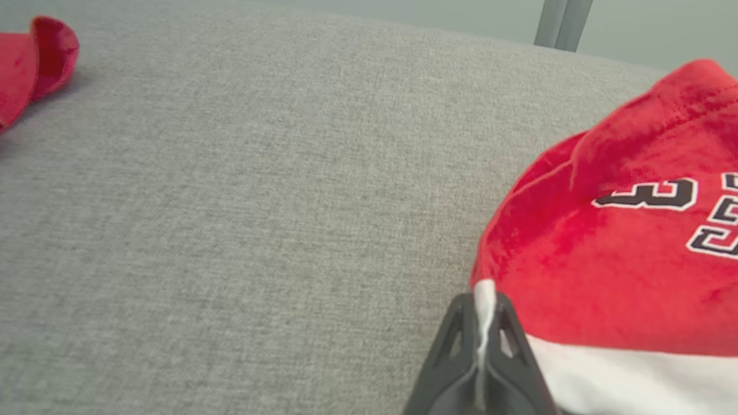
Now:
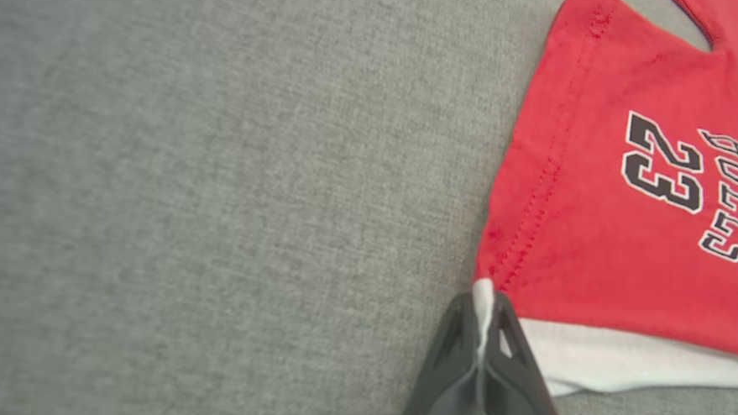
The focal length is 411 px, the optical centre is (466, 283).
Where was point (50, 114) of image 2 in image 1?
out of view
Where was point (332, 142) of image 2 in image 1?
out of view
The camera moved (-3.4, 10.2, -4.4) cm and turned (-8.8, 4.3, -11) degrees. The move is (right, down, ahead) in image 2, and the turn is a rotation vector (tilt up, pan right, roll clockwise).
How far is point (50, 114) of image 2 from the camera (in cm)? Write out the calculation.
Same point in image 1: out of view, so can't triangulate
Depth ≈ 8.5 cm
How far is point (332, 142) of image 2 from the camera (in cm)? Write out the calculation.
Same point in image 1: out of view, so can't triangulate
Depth ≈ 10.5 cm
